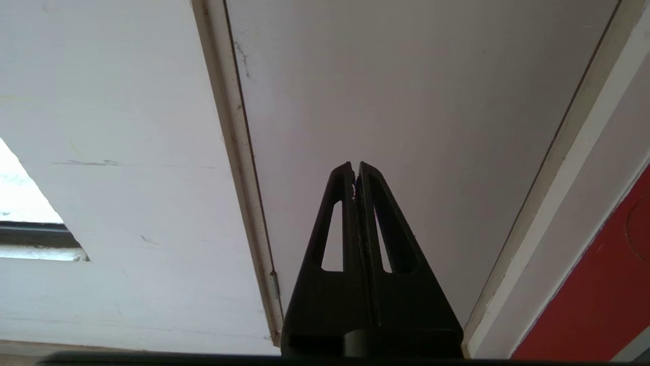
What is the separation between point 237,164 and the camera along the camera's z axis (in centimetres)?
61.6

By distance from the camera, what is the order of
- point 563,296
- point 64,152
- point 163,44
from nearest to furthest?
1. point 163,44
2. point 64,152
3. point 563,296

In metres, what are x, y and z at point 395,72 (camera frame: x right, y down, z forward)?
(0.102, -0.169, 0.494)

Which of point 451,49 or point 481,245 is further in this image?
point 481,245

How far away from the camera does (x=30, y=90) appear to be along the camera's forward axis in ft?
1.74

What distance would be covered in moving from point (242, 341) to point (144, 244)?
45.9 cm

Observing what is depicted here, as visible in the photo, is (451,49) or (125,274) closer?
(451,49)

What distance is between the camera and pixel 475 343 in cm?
90.8

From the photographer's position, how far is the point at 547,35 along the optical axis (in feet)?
1.47

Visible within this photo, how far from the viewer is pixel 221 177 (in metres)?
0.61

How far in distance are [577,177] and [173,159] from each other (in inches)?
27.15

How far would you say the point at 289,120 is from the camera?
0.56 m

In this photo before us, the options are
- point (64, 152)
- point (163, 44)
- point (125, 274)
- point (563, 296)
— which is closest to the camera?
point (163, 44)

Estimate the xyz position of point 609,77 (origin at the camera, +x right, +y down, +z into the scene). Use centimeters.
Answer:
(40.2, -15.4, 46.7)

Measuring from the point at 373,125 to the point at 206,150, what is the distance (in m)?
0.29

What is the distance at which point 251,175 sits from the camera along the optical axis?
637 millimetres

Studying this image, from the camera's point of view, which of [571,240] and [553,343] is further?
[553,343]

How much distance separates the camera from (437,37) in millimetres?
459

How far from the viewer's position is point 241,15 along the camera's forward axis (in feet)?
1.51

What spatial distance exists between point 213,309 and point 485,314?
725 millimetres

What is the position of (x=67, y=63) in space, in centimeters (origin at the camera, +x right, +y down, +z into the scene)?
(-39.8, -18.7, 49.7)

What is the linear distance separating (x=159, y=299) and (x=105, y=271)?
0.508 feet

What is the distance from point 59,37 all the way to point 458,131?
62.6 centimetres
